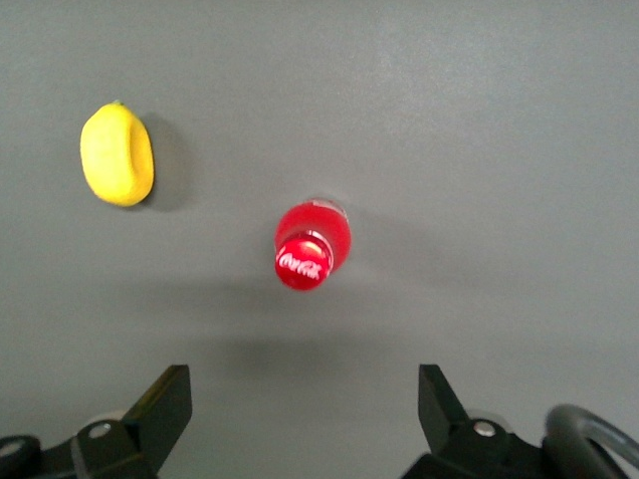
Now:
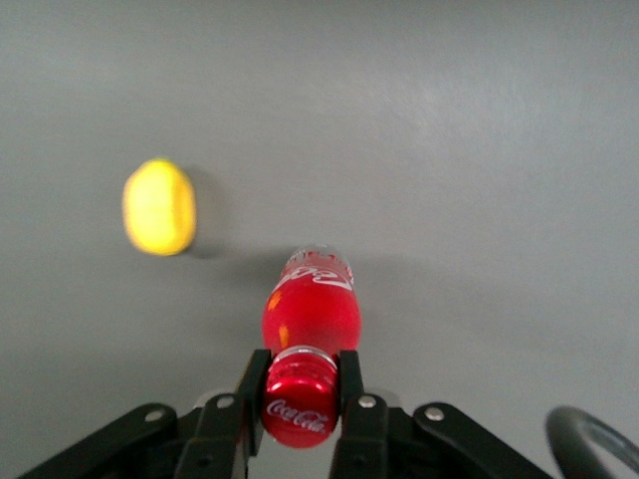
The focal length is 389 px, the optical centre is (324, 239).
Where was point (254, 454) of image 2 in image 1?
on the gripper
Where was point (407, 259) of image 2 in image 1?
[380, 201]
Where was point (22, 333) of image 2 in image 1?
out of view
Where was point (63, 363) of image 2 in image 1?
[22, 337]
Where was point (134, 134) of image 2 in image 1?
[86, 84]
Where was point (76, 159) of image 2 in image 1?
[26, 114]
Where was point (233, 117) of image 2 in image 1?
[190, 61]
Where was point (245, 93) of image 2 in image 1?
[201, 35]
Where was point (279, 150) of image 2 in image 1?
[240, 92]
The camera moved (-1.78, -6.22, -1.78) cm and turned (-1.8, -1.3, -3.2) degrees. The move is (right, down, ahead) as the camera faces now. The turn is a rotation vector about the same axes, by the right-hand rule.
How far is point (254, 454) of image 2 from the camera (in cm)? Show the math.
In image 1: it moves with the camera, so can't triangulate
Estimated depth: about 12.3 cm
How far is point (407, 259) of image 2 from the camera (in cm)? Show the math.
In image 1: (380, 201)
Lens distortion: small
Corrected for the turn = (380, 201) rotated by (1.8, 1.3, 3.2) degrees = (392, 192)
Parallax in y = 192 - 259 = -67 px
Pixels from centre = 192 - 239 = -47 px
Depth = (focal length * move down - pixels from centre * move ahead) / parallax = (389 * (-6.22) - (-47) * (-1.78)) / (-67) = (-2419.58 - 83.66) / (-67) = -2503.24 / (-67) = 37.4 cm
